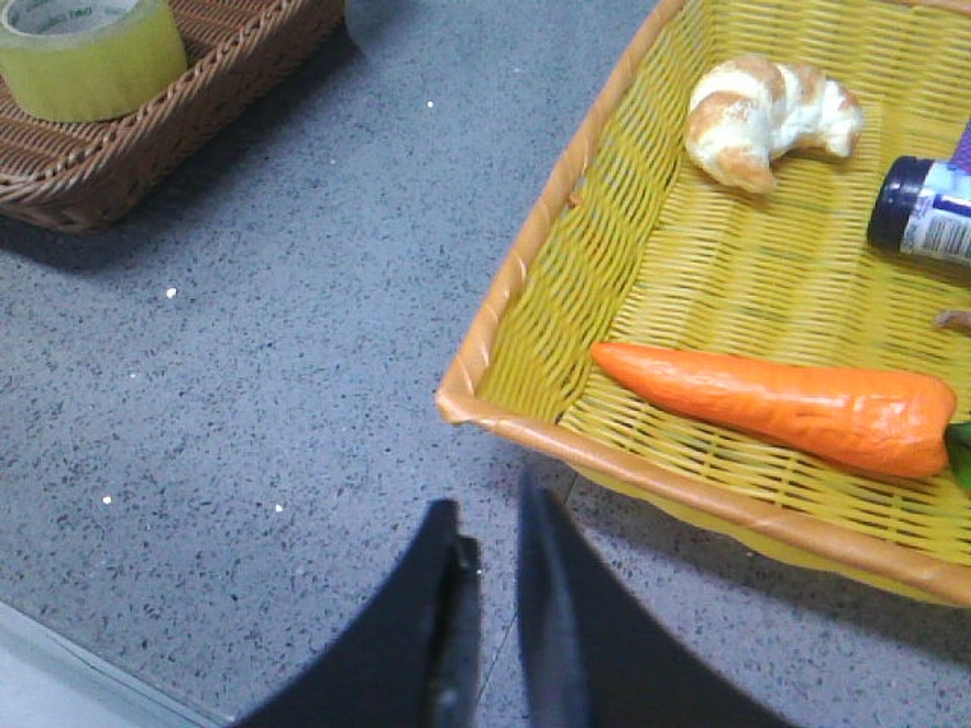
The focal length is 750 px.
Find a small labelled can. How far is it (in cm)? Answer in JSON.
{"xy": [921, 211], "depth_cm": 36.6}
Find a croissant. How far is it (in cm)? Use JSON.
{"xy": [756, 109], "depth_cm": 40.7}
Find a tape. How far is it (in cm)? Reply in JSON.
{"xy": [79, 59], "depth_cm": 43.9}
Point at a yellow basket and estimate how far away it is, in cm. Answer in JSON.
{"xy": [631, 251], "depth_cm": 39.2}
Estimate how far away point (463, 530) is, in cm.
31.1
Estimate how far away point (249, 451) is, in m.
0.335
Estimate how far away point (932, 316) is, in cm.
37.4
